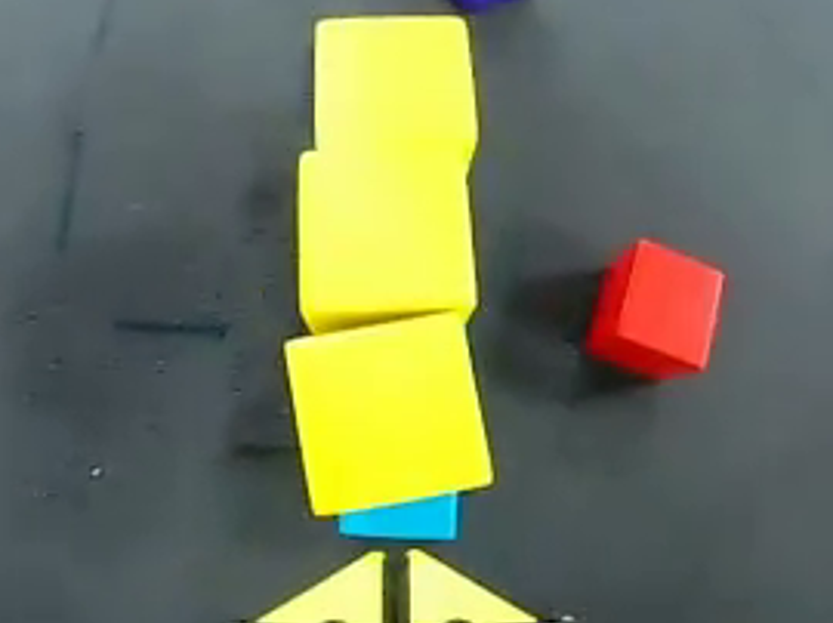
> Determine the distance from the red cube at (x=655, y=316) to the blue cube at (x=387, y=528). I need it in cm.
9.5 centimeters.
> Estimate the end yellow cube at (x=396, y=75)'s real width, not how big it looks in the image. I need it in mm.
30 millimeters.
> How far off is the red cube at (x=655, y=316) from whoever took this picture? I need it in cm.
17.4 centimeters.
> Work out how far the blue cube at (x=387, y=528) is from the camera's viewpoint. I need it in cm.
16.1 centimeters.
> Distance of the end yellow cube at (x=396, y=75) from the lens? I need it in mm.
120 millimeters.
